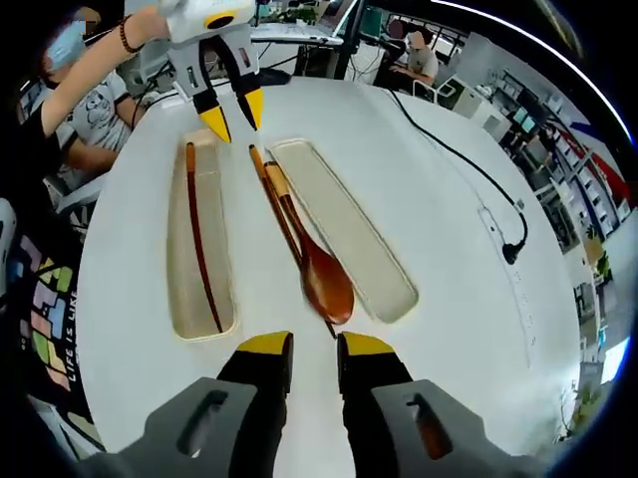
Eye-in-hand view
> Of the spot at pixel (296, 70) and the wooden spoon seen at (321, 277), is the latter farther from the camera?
Nope
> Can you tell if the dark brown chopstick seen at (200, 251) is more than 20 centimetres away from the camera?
Nope
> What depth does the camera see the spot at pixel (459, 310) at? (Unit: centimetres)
Roughly 18.2 centimetres.
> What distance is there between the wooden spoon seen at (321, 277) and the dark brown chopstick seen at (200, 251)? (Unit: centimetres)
Straight line: 10.7 centimetres.
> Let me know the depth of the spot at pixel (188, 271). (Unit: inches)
It's 6.1 inches away.
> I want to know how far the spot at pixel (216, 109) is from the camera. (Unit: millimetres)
Estimated at 165 millimetres.
